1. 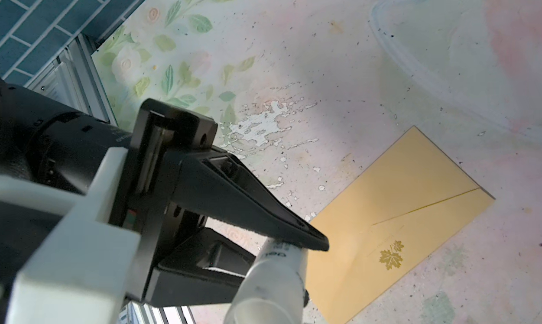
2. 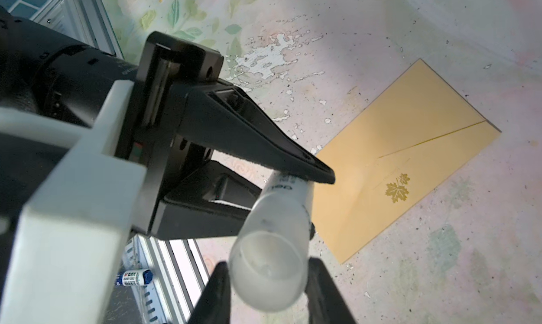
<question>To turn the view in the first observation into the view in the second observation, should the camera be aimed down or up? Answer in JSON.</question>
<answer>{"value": "down"}</answer>
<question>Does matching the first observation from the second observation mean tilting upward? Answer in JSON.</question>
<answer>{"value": "yes"}</answer>
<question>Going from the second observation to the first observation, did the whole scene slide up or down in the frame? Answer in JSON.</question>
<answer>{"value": "down"}</answer>
